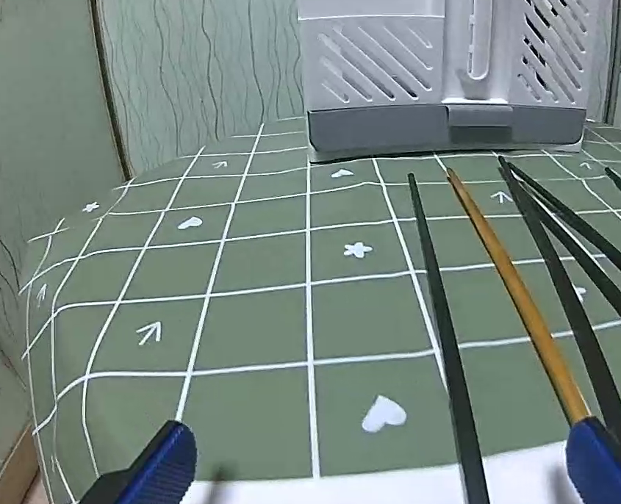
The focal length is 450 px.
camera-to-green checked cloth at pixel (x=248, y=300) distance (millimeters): 206
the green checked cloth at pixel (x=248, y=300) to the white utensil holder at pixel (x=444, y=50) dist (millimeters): 236
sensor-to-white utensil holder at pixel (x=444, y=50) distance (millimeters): 304
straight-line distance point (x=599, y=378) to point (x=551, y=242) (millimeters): 97
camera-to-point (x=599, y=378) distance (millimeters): 140
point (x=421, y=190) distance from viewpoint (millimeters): 281
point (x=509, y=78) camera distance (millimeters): 309
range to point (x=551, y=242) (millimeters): 218
